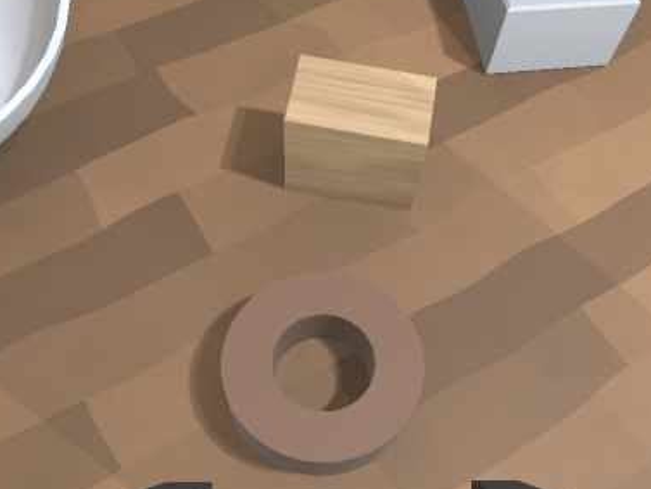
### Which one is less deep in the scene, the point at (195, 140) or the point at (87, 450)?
the point at (87, 450)

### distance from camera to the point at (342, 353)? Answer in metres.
0.233 m

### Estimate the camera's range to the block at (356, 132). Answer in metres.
0.231 m

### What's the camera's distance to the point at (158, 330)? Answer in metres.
0.235 m

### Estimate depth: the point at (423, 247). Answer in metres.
0.255 m

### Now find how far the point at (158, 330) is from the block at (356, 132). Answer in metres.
0.093 m

